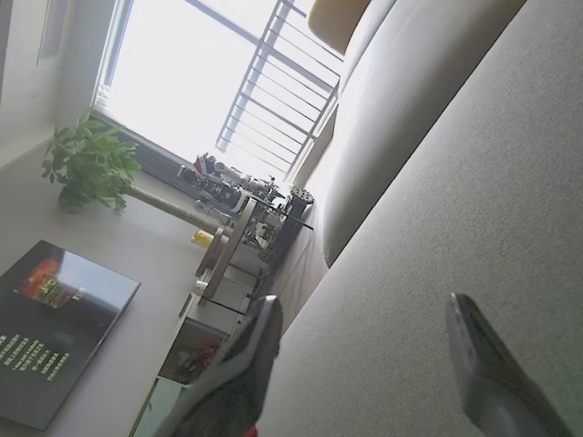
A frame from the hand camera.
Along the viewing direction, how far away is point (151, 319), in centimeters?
Around 322.3 centimeters.
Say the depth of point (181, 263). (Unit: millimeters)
Around 3827 millimeters.
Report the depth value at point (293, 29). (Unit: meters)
Around 3.991 meters.
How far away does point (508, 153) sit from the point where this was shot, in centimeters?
Around 25.6 centimeters.
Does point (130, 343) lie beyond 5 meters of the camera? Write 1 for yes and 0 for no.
0
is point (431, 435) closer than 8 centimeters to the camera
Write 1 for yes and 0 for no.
0
